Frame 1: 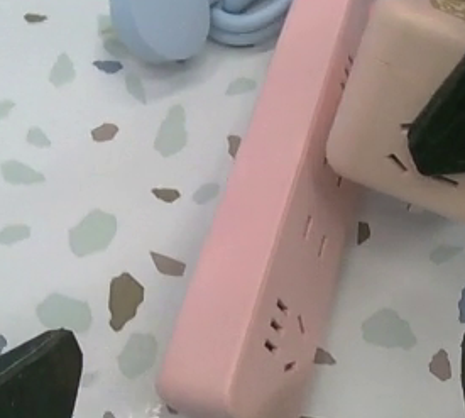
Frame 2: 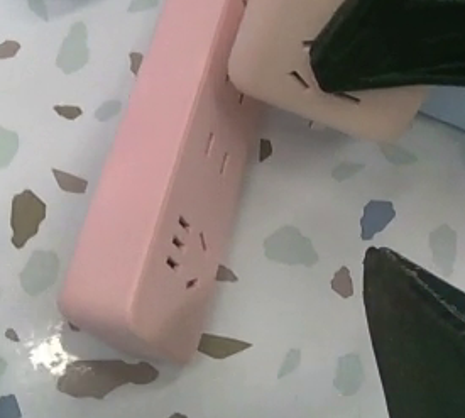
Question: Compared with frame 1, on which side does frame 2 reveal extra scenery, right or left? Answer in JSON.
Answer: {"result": "right"}

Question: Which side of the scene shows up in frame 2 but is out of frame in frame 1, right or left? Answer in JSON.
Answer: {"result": "right"}

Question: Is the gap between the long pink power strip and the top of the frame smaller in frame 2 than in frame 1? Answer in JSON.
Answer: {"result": "yes"}

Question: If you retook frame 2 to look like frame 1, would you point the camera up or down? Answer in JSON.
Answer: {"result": "up"}

